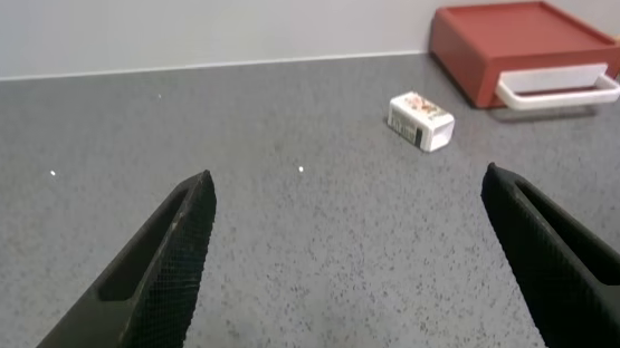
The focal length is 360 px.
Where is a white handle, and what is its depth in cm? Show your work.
Pixel: (585, 75)
Opposite edges: (496, 92), (615, 82)
Size in the image = √((615 − 496)² + (92 − 82)²) = 119 px
Real size ≈ 15.5 cm
Distance = focal length × real size / size in the image = 360 × 15.5 / 119 = 46.9 cm
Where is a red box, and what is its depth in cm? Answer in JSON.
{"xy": [493, 38], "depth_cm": 52.5}
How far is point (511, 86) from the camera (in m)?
0.491
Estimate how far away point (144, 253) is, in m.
0.086
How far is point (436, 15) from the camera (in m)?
0.624
